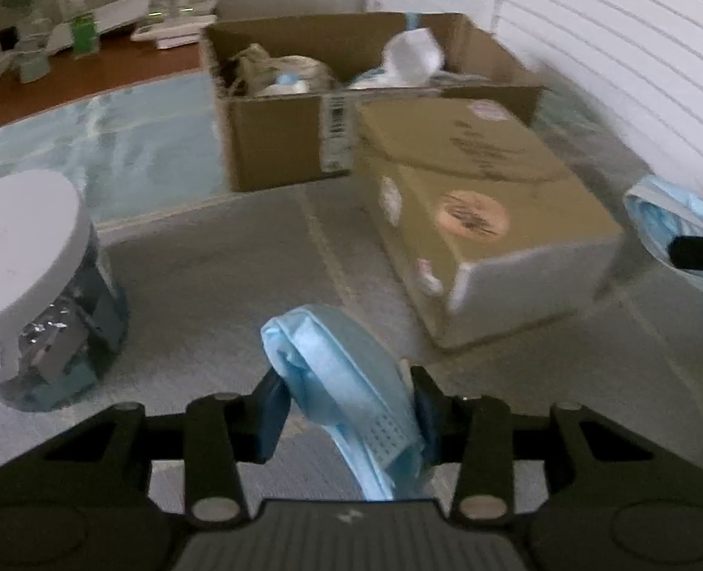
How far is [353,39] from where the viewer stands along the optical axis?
34.3cm

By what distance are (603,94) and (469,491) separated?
0.448 m

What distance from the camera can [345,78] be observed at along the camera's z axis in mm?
367

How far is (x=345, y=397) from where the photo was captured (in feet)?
0.389

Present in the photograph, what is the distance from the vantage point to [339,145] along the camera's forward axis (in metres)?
0.269

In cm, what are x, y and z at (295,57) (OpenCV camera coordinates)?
(-4.1, -16.7, 30.4)

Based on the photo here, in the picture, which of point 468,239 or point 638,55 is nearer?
point 468,239

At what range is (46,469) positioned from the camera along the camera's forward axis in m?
0.062

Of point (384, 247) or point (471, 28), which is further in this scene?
point (471, 28)

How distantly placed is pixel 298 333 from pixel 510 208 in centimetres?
11.1

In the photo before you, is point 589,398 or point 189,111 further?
point 189,111

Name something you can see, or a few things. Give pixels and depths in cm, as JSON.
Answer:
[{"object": "crumpled blue face mask", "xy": [337, 377], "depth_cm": 12.0}, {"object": "open cardboard box", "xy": [293, 132], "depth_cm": 25.2}, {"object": "closed tan carton", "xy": [483, 207], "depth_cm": 18.5}, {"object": "white-lidded jar", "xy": [19, 285], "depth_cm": 13.6}, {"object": "cluttered nightstand", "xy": [67, 55], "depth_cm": 59.0}]

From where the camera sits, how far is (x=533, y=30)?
0.433 meters

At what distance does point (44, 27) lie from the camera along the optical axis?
1.713 ft

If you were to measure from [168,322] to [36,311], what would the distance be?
0.077 meters

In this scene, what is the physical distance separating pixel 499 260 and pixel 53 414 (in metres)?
0.208

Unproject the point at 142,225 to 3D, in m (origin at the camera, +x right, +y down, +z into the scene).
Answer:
(-0.127, -0.036, 0.255)

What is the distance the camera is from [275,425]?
0.375ft
